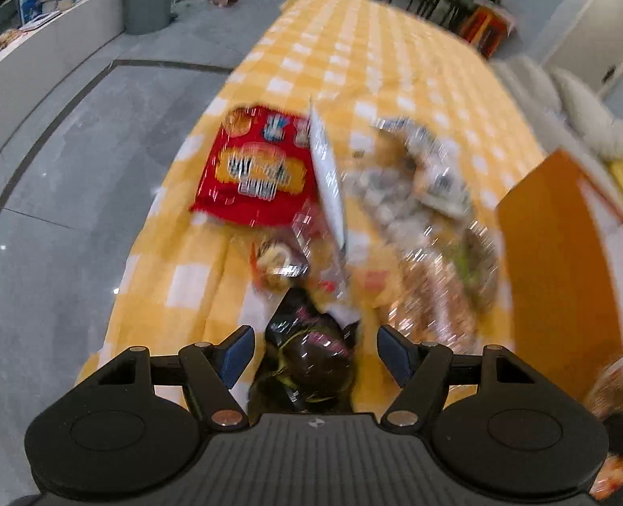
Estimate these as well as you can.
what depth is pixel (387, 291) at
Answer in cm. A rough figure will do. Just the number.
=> 19
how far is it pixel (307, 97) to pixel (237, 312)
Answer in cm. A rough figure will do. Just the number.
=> 24
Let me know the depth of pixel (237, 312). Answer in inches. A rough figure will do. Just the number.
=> 7
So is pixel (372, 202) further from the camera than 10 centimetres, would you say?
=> yes
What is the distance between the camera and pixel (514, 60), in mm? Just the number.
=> 831
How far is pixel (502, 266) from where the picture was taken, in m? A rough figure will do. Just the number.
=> 0.26
